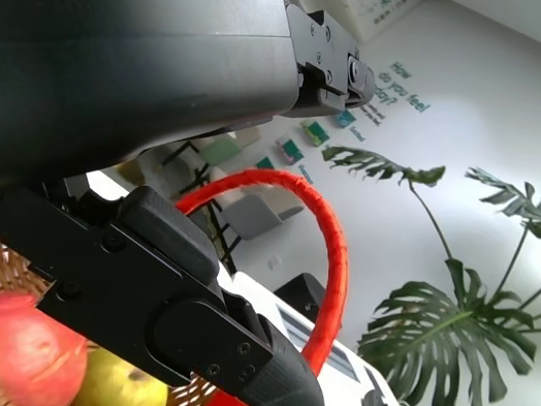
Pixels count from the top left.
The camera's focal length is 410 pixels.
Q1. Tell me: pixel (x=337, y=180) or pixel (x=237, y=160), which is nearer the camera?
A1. pixel (x=337, y=180)

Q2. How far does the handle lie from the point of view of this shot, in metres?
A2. 0.18 m

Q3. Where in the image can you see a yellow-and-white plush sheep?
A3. I don't see any yellow-and-white plush sheep in this image.

